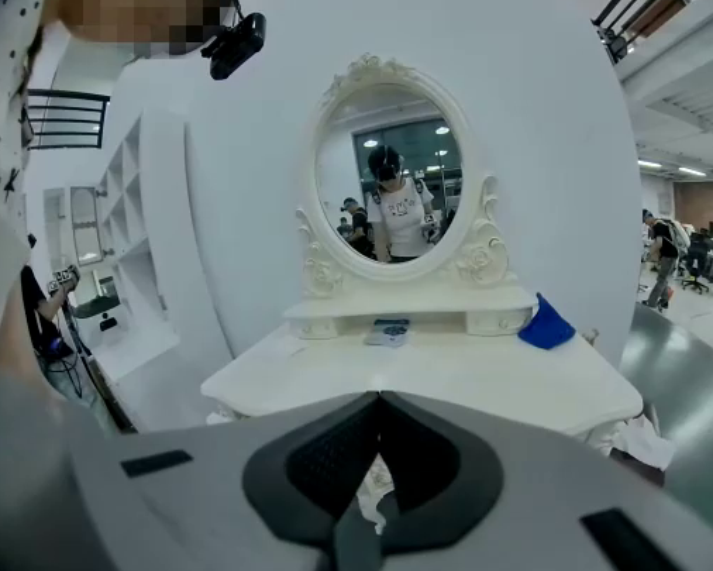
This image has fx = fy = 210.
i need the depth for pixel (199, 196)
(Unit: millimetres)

907 mm

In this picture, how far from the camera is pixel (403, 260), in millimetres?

649 mm

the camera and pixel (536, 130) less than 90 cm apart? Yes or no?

yes

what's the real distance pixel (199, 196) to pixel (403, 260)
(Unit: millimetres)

1038 mm

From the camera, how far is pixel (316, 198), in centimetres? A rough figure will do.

67 cm

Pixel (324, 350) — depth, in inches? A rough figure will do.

24 in

